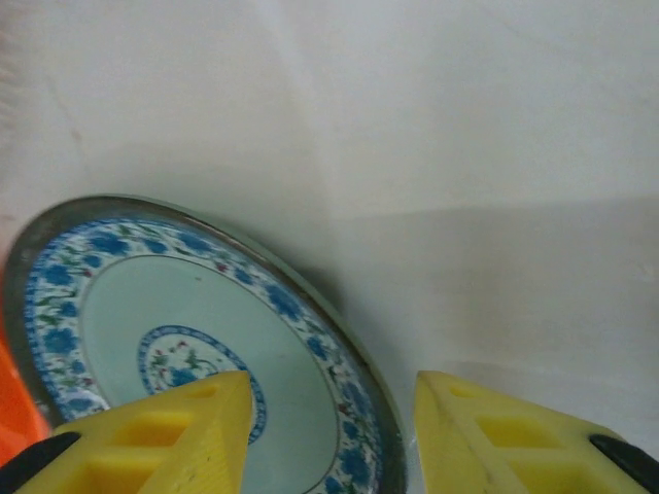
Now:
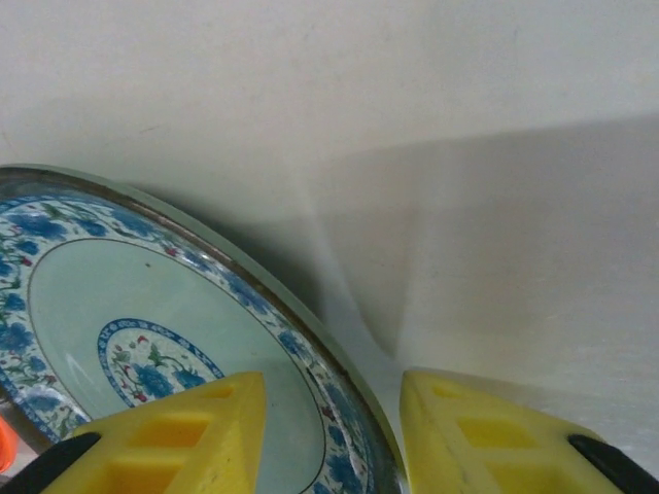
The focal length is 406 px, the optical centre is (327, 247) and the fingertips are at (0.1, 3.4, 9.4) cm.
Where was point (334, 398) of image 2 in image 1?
[351, 394]
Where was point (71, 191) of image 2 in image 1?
[147, 215]
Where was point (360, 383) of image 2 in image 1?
[378, 375]
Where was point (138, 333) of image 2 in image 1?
[179, 339]
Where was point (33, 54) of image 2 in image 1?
[125, 109]
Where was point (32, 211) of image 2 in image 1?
[106, 231]
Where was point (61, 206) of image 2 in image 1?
[133, 227]
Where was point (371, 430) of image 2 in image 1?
[384, 418]
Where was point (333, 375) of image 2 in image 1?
[352, 371]
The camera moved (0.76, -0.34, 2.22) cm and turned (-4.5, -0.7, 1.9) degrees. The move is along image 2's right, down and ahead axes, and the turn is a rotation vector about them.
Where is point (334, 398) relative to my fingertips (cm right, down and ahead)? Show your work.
Same point in image 1: (351, 394)
Lens distortion: small
Corrected for the turn = (351, 394) rotated by (4.5, 0.7, -1.9) degrees = (360, 358)
Parallax in y = 358 − 398 = -40 px
Pixels from centre = 358 − 247 = 111 px
Depth = (focal length × move down − pixels from centre × move ahead) ÷ parallax = (406 × (-0.34) − 111 × 2.22) ÷ (-40) = (-138.04 − 246.42) ÷ (-40) = -384.46 ÷ (-40) = 9.6 cm
Right of the camera = (x − centre x) × depth ÷ focal length = (334 − 327) × 9.6 ÷ 406 = 0.2 cm
Down from the camera = (y − centre y) × depth ÷ focal length = (398 − 247) × 9.6 ÷ 406 = 3.6 cm
Offset = (right, down, depth) − fingertips = (0.2, 3.6, 9.6) − (0.1, 3.4, 9.4) = (0.1, 0.2, 0.2) cm
Between the fingers? yes
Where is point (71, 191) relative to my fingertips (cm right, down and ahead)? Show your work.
Same point in image 1: (147, 215)
Lens distortion: small
Corrected for the turn = (147, 215) rotated by (4.5, 0.7, -1.9) degrees = (150, 189)
Parallax in x = 150 − 71 = 79 px
Pixels from centre = 150 − 327 = -177 px
Depth = (focal length × move right − pixels from centre × move ahead) ÷ parallax = (406 × 0.76 − (-177) × 2.22) ÷ 79 = (308.56 − (-392.94)) ÷ 79 = 701.5 ÷ 79 = 8.9 cm
Right of the camera = (x − centre x) × depth ÷ focal length = (71 − 327) × 8.9 ÷ 406 = -5.6 cm
Down from the camera = (y − centre y) × depth ÷ focal length = (191 − 247) × 8.9 ÷ 406 = -1.2 cm
Offset = (right, down, depth) − fingertips = (-5.6, -1.2, 8.9) − (0.1, 3.4, 9.4) = (-5.7, -4.6, -0.5) cm
Between the fingers? no
